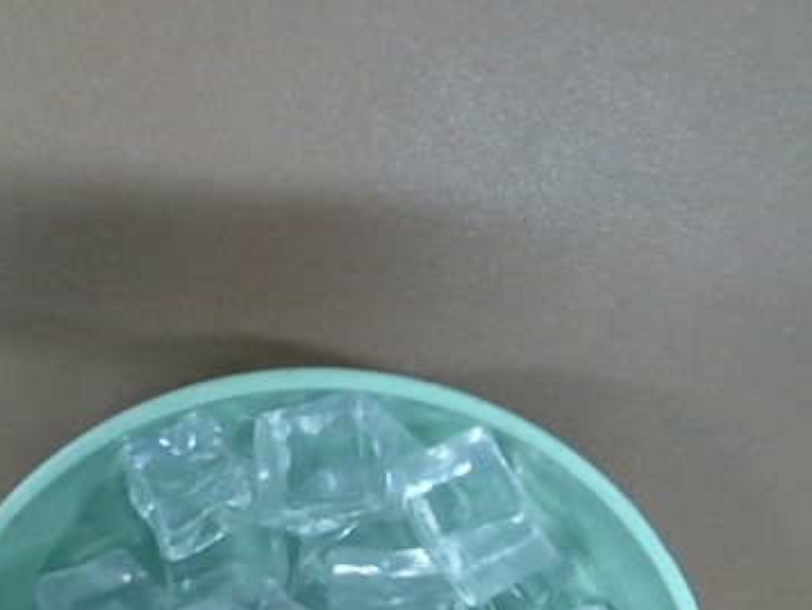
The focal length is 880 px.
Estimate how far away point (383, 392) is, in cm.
14.5
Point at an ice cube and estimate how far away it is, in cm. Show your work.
Pixel: (324, 449)
Edge pixels: (256, 483), (412, 441)
Span in the image = √((412 - 256)² + (483 - 441)²) = 162 px
Physical span ≈ 3.1 cm
Distance from the camera = focal length · physical span / span in the image = 880 · 3.1 / 162 = 16.8 cm
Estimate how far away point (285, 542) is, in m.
0.169
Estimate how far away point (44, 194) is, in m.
0.179
